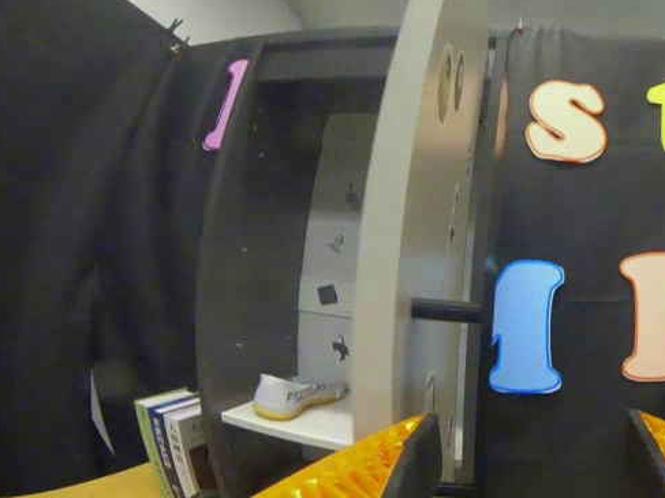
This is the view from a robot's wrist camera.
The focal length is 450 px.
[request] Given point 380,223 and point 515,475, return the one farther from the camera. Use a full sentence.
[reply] Given point 380,223 and point 515,475, the farther one from the lens is point 515,475.
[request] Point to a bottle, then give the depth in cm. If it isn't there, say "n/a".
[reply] n/a
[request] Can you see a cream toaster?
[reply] No.
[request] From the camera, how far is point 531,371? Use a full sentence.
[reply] Point 531,371 has a depth from the camera of 77.2 centimeters.
